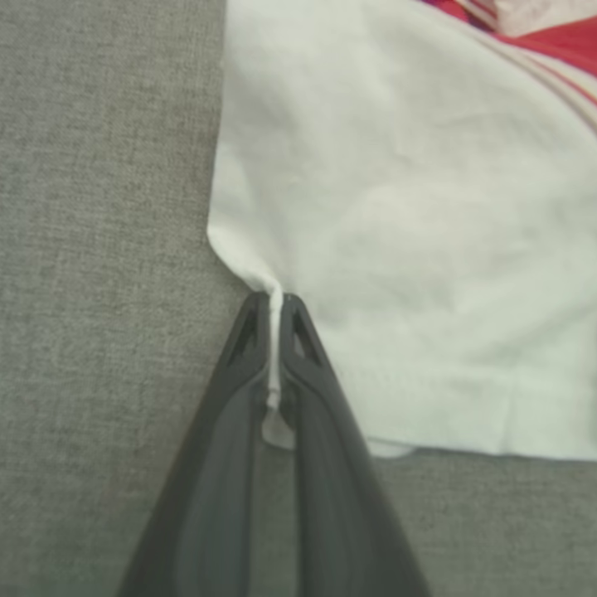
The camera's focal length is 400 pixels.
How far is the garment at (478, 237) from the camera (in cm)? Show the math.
True size: about 9.7 cm
Edge pixels: (473, 450), (483, 31)
Apparent size = sqrt((483 - 473)^2 + (450 - 31)^2) = 419 px
Distance from the camera = focal length * true size / apparent size = 400 * 9.7 / 419 = 9.3 cm
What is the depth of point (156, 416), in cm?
8.6
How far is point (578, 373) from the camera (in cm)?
9.5
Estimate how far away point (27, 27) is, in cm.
11.4
